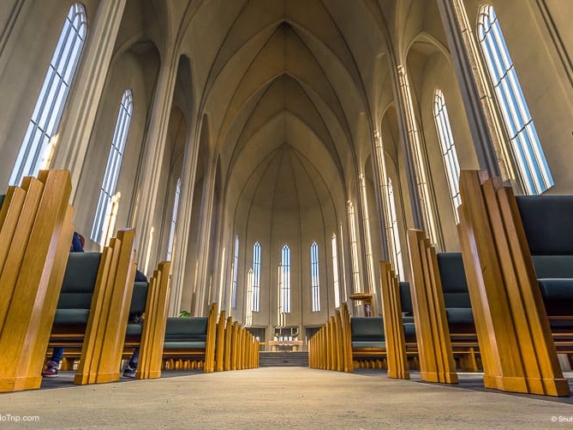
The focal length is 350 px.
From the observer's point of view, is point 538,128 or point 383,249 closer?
point 538,128

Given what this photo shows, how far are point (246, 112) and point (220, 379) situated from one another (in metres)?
14.0

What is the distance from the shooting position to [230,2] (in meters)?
11.1

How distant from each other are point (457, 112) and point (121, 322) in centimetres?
970

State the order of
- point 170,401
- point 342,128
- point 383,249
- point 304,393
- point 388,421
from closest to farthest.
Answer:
point 388,421 → point 170,401 → point 304,393 → point 383,249 → point 342,128

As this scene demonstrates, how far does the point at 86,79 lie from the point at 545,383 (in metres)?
5.86

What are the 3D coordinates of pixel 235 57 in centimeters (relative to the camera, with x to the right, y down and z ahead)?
(-181, -564, 1251)

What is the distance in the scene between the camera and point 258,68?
45.7ft

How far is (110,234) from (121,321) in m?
7.88

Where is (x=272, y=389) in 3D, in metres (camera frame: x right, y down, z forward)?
(-0.07, 0.91, 1.82)

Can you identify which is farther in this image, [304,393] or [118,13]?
[118,13]

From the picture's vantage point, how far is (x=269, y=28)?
12.7 m

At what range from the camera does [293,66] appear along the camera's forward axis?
14287 millimetres

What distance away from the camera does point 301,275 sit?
64.0ft

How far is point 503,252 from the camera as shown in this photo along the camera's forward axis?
174 centimetres

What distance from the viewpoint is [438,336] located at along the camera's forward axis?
2389 mm

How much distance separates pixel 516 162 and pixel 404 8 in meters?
4.99

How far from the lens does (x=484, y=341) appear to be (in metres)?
1.93

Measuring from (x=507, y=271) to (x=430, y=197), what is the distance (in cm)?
954

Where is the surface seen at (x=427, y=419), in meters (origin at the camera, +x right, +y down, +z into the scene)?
(0.33, 0.48, 0.81)

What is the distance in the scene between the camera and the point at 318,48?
42.6 feet

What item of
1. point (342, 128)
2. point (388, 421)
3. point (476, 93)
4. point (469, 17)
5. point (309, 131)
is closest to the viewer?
point (388, 421)
